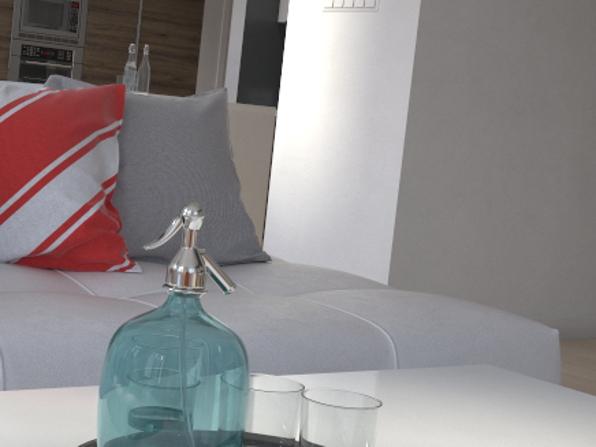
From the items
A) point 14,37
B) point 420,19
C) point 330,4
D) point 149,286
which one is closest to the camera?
point 149,286

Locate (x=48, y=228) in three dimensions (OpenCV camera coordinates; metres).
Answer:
(-0.51, 0.01, 2.47)

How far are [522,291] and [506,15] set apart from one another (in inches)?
43.8

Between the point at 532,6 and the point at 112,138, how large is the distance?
101 inches

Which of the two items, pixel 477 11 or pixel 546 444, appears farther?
pixel 477 11

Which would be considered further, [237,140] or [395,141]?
[237,140]

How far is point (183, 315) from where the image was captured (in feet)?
3.36

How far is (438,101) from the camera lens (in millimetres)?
4547

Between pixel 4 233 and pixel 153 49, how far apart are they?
705 centimetres

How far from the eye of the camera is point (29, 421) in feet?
4.14

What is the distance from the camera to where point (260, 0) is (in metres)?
8.25

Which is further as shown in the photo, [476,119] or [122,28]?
[122,28]

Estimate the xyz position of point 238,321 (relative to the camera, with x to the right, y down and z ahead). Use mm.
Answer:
(-107, 177, 2178)

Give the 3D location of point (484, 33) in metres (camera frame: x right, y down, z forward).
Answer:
(0.70, -0.72, 4.65)

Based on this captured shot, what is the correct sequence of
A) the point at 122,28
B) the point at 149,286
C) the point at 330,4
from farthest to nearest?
the point at 122,28, the point at 330,4, the point at 149,286

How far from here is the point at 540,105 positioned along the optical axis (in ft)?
16.1

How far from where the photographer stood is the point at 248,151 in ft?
20.4

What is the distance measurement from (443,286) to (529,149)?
0.68m

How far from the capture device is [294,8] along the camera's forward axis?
16.3 feet

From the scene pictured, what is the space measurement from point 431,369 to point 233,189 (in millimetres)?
1170

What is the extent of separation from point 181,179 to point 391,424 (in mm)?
1424

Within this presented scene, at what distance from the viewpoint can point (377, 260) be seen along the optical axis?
455 centimetres

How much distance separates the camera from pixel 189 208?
1.03 meters
